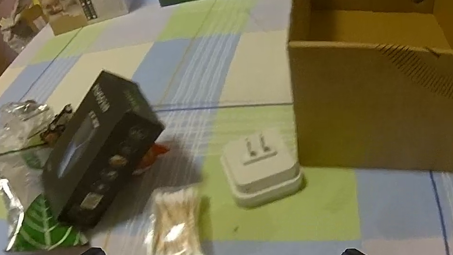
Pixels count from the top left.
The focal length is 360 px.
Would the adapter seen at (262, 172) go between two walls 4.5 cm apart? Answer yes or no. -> no
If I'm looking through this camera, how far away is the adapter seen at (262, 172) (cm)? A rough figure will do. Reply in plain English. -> From the lens, the adapter seen at (262, 172) is about 30 cm away.
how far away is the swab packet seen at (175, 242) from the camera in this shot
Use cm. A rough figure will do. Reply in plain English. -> The swab packet seen at (175, 242) appears at a camera distance of 29 cm.
